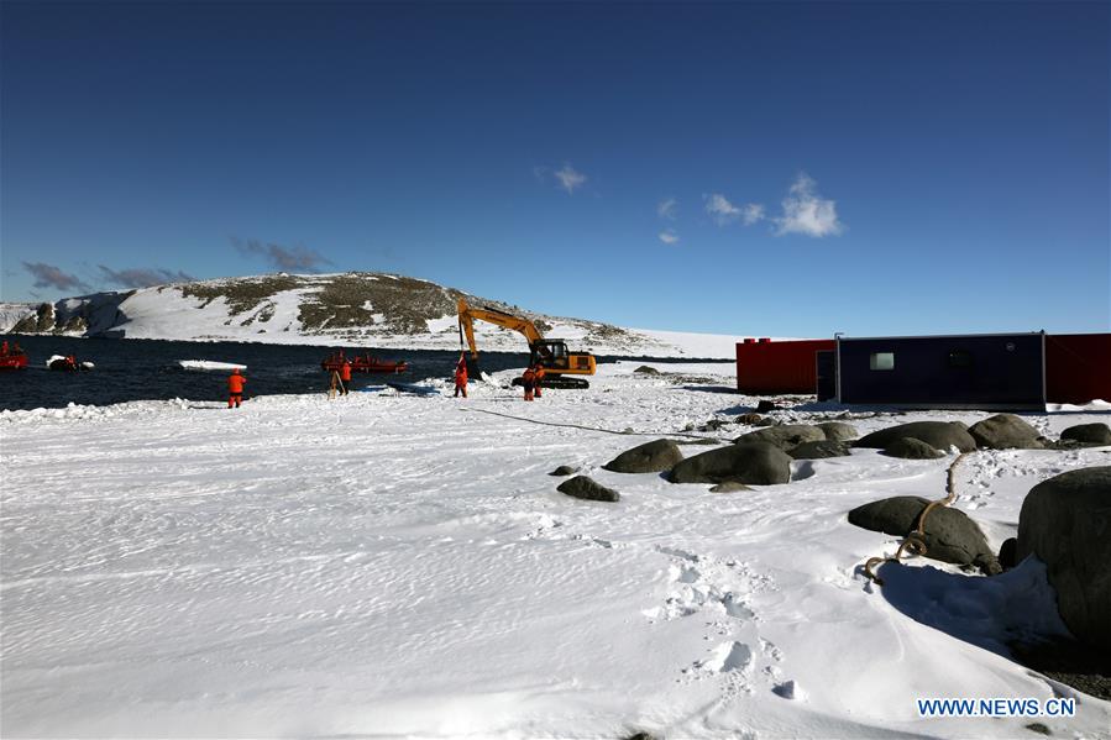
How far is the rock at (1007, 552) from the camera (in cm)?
567.2
